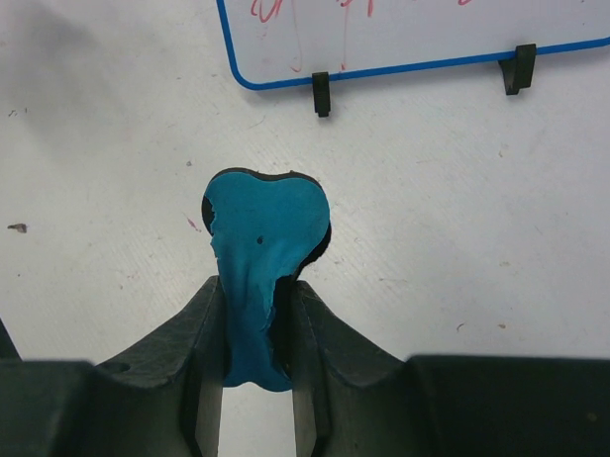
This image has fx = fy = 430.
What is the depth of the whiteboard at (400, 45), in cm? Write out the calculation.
Actual size ~ 28.5 cm
Opposite edges: (226, 45), (605, 45)
Apparent size = 605 - 226 = 379 px
Distance = focal length * actual size / apparent size = 430 * 28.5 / 379 = 32.3 cm
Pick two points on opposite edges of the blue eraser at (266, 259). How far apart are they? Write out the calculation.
Actual size ~ 6.8 cm
Opposite edges: (266, 175), (266, 388)
Apparent size = 388 - 175 = 213 px
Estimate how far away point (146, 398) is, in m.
0.047
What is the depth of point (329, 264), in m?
0.342
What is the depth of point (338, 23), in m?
0.322
